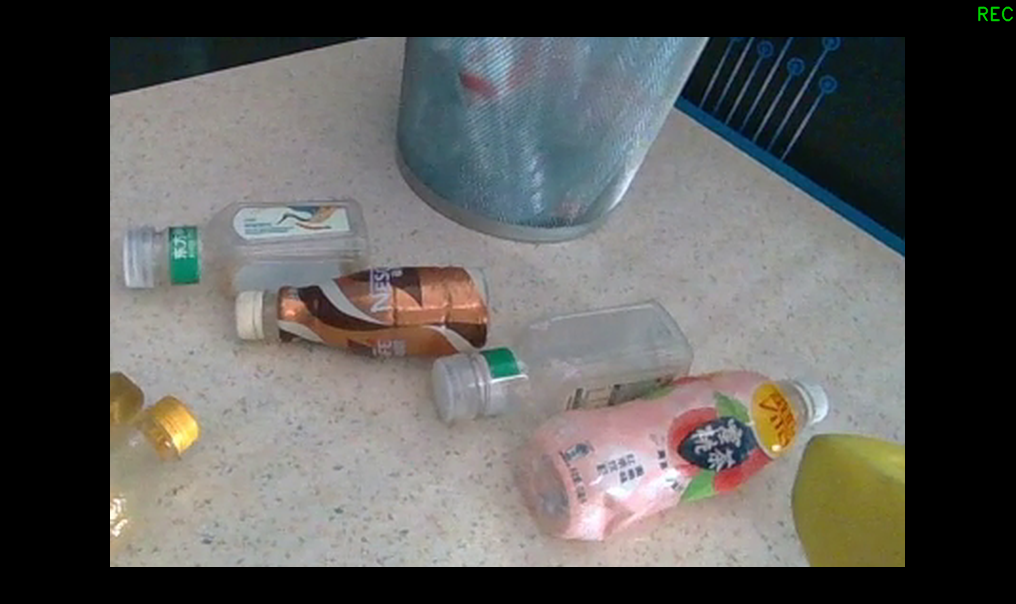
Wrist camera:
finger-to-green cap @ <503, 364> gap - 38 cm
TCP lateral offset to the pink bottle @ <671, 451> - Right by 14 cm
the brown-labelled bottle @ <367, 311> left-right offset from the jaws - Left by 4 cm
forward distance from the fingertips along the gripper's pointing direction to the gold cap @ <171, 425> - 23 cm
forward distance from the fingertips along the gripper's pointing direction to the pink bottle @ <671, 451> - 24 cm
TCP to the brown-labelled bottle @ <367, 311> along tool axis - 32 cm
